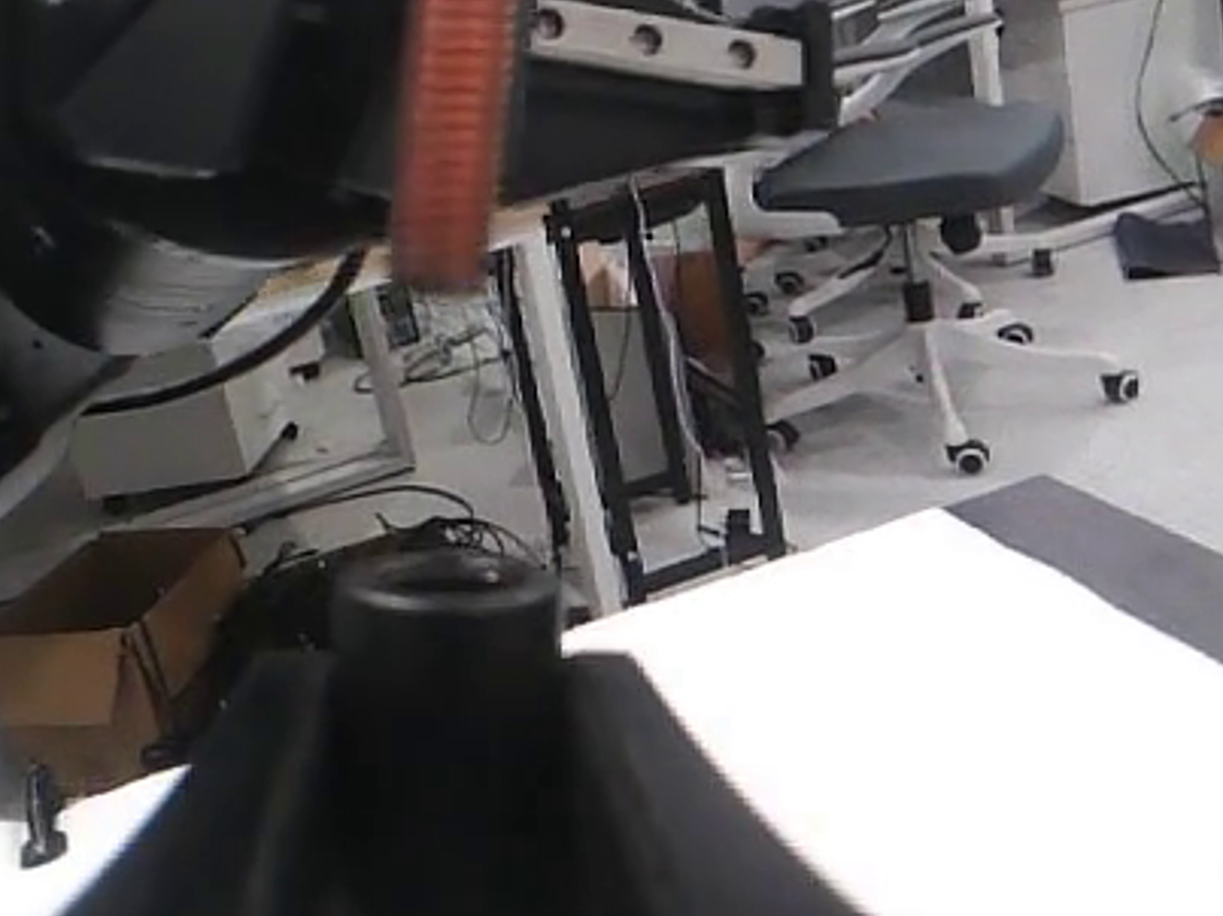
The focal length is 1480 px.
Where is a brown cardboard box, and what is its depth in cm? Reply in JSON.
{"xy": [92, 659], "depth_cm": 215.0}
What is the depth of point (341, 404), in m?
3.655
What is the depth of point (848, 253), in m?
3.400
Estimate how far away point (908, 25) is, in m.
3.123
